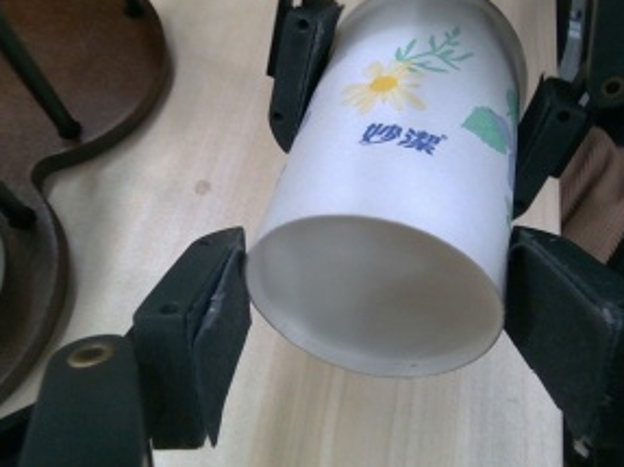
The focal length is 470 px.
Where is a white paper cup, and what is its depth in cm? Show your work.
Pixel: (375, 268)
Endpoints: (285, 168), (513, 189)
Apparent size = √((513 - 285)² + (189 - 168)²) = 229 px
Real size ≈ 4.8 cm
Distance from the camera = focal length · real size / apparent size = 470 · 4.8 / 229 = 9.9 cm
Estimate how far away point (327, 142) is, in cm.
9.5
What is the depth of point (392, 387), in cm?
16.6
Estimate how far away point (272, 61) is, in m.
0.126
